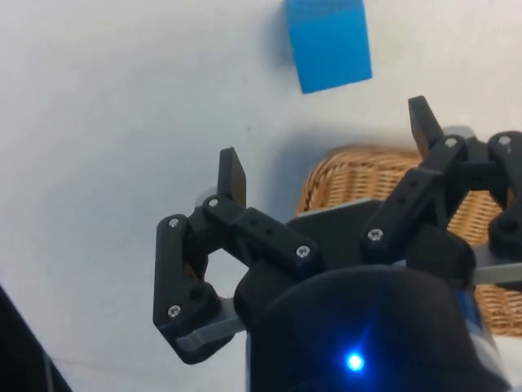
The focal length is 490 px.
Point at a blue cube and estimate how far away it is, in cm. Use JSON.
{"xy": [327, 28], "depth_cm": 30.7}
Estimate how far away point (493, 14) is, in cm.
34.9
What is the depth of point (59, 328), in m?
0.591
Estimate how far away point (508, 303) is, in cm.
50.2
